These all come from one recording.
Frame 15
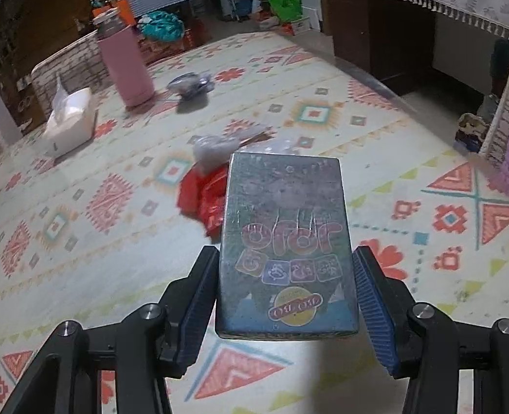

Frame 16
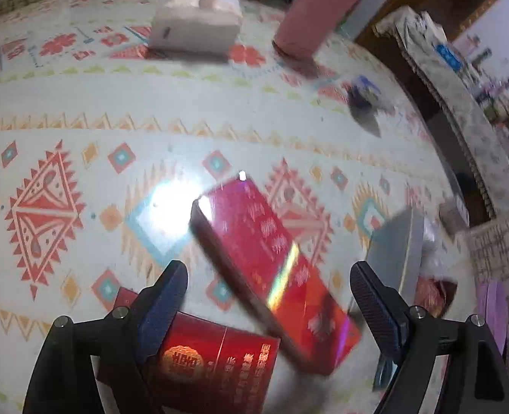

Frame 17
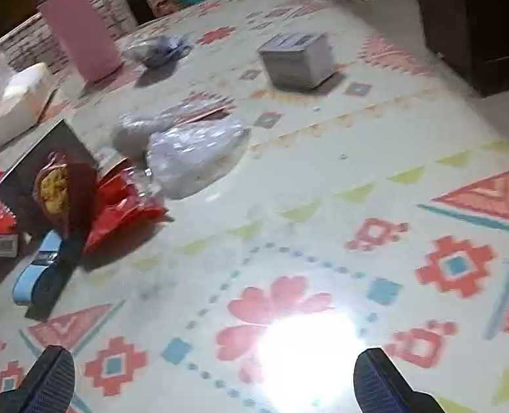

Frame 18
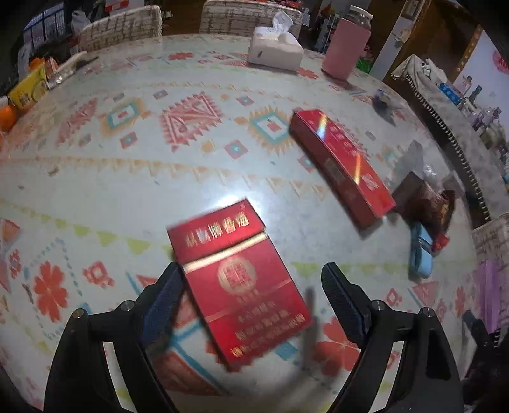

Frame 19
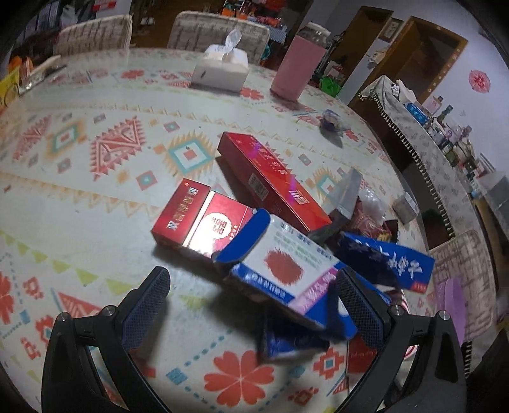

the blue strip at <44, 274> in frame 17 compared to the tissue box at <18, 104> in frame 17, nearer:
the blue strip
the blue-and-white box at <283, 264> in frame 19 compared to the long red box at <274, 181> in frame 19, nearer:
the blue-and-white box
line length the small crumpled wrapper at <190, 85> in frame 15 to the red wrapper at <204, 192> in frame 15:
23.0 centimetres
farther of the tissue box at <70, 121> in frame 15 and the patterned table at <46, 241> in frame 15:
the tissue box
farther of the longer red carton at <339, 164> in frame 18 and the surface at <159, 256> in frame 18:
the longer red carton at <339, 164> in frame 18
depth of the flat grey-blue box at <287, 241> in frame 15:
12.0 centimetres
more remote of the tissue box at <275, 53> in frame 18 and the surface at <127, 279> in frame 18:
the tissue box at <275, 53> in frame 18
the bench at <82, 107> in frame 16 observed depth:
14.4 centimetres
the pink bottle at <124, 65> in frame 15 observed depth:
45.2 centimetres
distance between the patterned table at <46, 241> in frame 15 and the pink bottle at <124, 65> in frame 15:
32.1 centimetres
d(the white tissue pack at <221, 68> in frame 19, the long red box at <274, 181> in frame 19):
25.2 centimetres
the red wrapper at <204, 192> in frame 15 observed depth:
28.0 centimetres
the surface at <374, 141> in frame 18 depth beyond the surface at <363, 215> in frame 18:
8.1 centimetres
